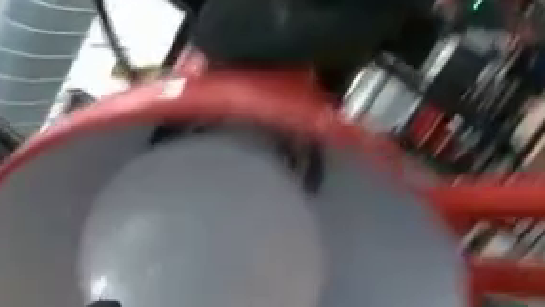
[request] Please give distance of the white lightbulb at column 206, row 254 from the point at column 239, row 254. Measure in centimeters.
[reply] Approximately 0.8 centimetres.
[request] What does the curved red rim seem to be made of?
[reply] Probably painted metal
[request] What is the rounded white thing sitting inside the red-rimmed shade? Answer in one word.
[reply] Lightbulb
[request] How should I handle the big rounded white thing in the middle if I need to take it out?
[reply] Make sure it is switched off and cool, then grip it gently so it doesn't break.
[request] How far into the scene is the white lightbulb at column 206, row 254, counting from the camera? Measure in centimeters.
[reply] Approximately 15.0 centimetres.
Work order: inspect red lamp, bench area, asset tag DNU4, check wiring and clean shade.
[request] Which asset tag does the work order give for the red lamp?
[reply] The asset tag for the red lamp is DNU4.
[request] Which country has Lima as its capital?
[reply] Peru
